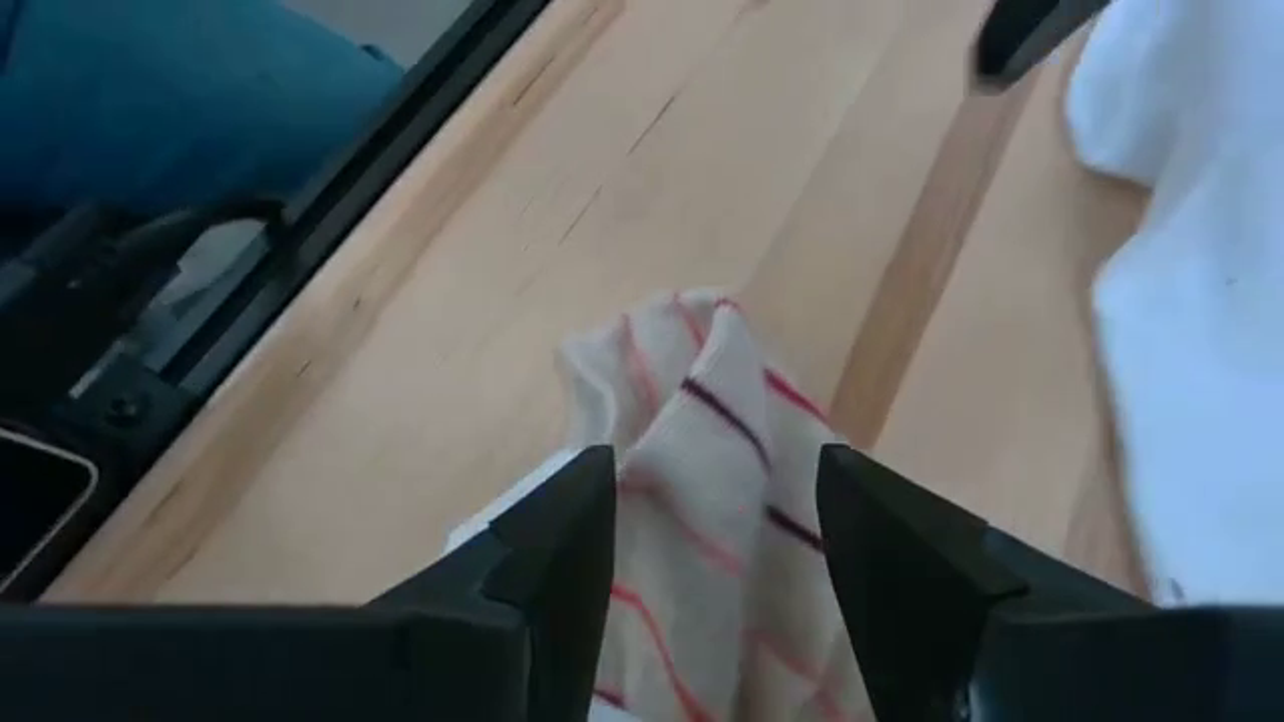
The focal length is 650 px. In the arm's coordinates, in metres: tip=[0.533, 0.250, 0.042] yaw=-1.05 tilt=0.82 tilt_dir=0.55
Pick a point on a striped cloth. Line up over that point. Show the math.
Striped cloth: at (725, 642)
Spot straight below the gripper: (709, 498)
Error right in the picture: about 0.002 m
Error up in the picture: about -0.024 m
Picture right, in the arm's axes = (cos(yaw), sin(yaw)) = (cos(-1.05), sin(-1.05)) = (0.498, -0.867)
Picture up, in the arm's axes = (-sin(yaw), cos(yaw)) = (0.867, 0.498)
Move = error right * picture right + error up * picture up = 0.002 * (0.498, -0.867) + (-0.024) * (0.867, 0.498) = (-0.020, -0.014) m
Goal = tip + move = (0.533, 0.250) + (-0.020, -0.014) = (0.513, 0.236) m
Distance to move = sqrt((-0.020)^2 + (-0.014)^2) = 0.024 m
Lined up before the move (within 0.02 m)? 0.024 >= 0.02, so no
